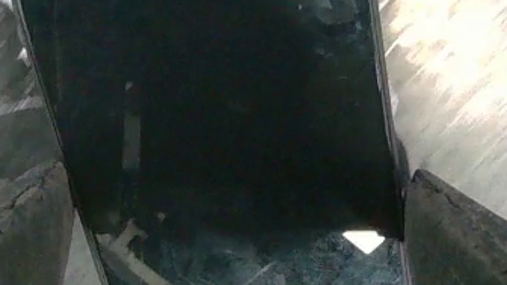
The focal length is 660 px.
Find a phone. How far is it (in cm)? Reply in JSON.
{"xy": [199, 15], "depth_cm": 12.9}
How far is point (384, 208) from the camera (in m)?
0.144
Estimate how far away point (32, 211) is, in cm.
11.9
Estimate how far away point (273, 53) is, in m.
0.131
